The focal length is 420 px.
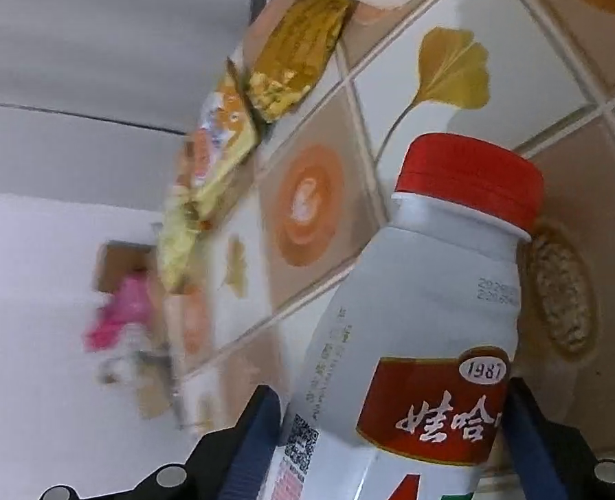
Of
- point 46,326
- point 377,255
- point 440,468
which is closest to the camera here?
point 440,468

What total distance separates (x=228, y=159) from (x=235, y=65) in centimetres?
10.3

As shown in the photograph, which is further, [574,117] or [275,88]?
[275,88]

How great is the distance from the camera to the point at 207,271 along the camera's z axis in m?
0.348

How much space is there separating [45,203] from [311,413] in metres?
1.070

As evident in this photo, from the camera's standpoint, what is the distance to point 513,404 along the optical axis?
92mm

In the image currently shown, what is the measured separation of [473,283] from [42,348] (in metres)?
1.482

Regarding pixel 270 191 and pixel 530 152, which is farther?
pixel 270 191

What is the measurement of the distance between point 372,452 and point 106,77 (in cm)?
117.9

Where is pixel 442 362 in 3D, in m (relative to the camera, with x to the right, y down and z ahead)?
(0.029, 0.025, 0.086)

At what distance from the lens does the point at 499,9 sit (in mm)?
130

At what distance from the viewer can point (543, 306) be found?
0.108 m

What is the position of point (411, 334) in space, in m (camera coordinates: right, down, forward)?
(0.023, 0.019, 0.090)

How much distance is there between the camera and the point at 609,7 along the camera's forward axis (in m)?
0.092

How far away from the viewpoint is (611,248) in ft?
0.301

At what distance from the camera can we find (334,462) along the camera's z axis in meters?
0.089

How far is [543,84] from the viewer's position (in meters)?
0.113

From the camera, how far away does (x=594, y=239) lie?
0.096 m

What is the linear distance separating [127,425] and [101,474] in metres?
0.199

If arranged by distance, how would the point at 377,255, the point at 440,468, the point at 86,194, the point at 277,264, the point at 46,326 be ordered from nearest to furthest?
the point at 440,468 → the point at 377,255 → the point at 277,264 → the point at 86,194 → the point at 46,326

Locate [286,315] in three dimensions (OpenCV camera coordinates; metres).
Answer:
(-0.012, 0.036, 0.230)

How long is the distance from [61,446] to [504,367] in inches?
56.84
